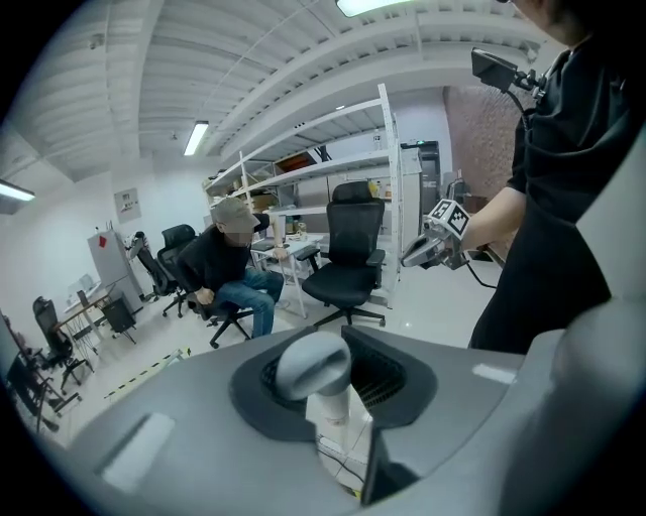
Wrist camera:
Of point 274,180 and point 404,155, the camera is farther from point 404,155.
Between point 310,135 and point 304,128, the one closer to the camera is point 304,128.
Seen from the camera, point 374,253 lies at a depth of 0.95 m.
